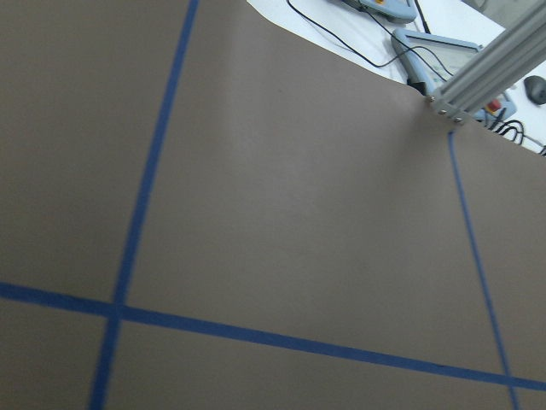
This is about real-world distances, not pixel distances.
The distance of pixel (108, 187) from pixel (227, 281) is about 12.4 cm.
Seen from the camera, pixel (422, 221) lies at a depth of 47.6 cm.
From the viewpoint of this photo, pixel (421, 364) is 38.1 cm away.
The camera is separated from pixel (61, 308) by 27.0 cm.
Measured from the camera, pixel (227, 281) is 33.2 cm away.
